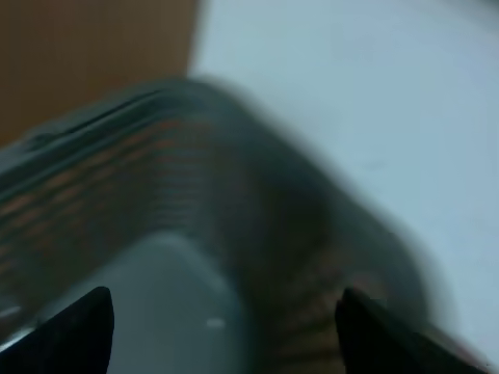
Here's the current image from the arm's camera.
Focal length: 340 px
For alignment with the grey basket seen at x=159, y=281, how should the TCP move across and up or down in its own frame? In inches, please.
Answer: It's 3.2 in left and 8.9 in down.
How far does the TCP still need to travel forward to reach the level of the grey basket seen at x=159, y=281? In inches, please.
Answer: 10.5 in more.
